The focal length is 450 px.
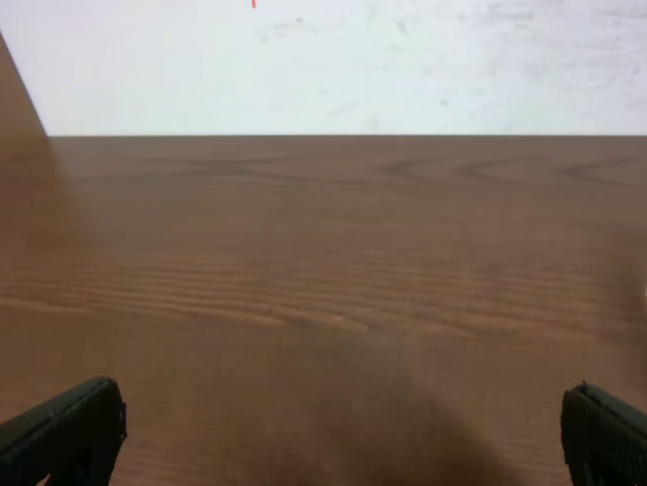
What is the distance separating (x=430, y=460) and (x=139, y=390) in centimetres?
18.8

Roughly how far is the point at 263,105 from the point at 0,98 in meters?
0.350

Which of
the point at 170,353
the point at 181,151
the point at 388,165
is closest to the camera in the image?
the point at 170,353

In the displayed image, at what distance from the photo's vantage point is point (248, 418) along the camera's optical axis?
27.3cm

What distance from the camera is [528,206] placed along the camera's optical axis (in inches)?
17.18

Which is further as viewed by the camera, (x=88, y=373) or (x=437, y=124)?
(x=437, y=124)

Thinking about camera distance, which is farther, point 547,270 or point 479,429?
point 547,270

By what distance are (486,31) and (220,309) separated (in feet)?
1.378

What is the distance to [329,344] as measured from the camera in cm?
31.6

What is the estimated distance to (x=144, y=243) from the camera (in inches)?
17.26

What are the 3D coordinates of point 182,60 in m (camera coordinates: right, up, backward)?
(-0.179, 0.233, -0.585)

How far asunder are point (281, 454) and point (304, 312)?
112 mm

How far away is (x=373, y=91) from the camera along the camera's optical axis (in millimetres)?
564

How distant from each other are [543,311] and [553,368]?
5.3cm

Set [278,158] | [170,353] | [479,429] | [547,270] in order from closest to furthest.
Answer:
[479,429] → [170,353] → [547,270] → [278,158]

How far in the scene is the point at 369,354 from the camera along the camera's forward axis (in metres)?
0.306

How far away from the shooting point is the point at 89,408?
8.5 cm

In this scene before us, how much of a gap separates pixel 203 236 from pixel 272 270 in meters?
0.094

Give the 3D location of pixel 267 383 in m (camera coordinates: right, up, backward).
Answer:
(-0.036, -0.091, -0.293)

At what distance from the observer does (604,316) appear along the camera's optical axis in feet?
1.025

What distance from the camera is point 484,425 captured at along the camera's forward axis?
10.04 inches

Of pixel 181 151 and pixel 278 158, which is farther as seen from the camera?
pixel 181 151

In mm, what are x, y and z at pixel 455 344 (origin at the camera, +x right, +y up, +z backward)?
(91, -70, -305)
